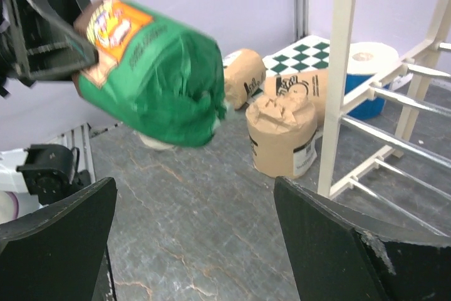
Best lateral move for the gripper to clear the tan paper towel roll at (306, 83): left.
The correct sideways move for the gripper to avoid the tan paper-wrapped roll at (280, 116) is to the left.
